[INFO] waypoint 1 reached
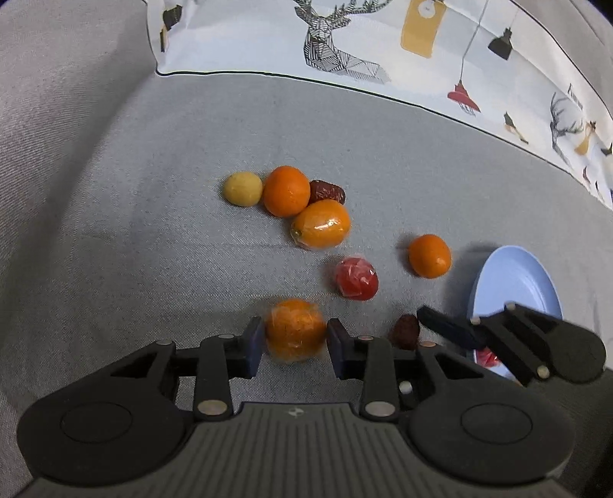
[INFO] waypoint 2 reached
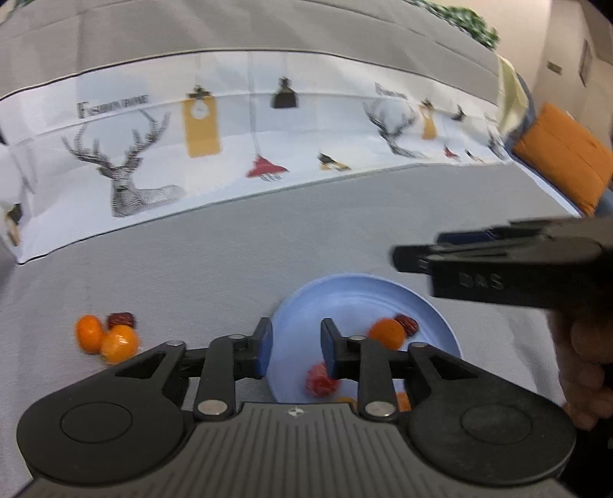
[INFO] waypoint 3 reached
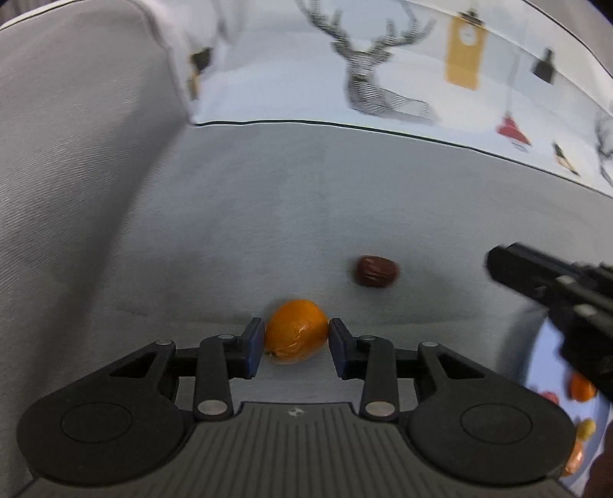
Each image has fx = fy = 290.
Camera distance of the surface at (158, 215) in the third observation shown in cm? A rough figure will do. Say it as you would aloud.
Twenty-two centimetres

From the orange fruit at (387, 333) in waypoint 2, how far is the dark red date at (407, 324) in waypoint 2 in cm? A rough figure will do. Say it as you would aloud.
Four centimetres

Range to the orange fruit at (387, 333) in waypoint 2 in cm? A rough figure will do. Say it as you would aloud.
Twenty-six centimetres

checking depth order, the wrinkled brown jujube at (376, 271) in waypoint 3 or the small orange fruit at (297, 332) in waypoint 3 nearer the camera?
The small orange fruit

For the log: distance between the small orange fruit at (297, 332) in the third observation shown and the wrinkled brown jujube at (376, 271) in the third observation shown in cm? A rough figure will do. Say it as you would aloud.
Eight centimetres

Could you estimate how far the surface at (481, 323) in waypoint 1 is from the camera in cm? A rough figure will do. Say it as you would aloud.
Fifteen centimetres

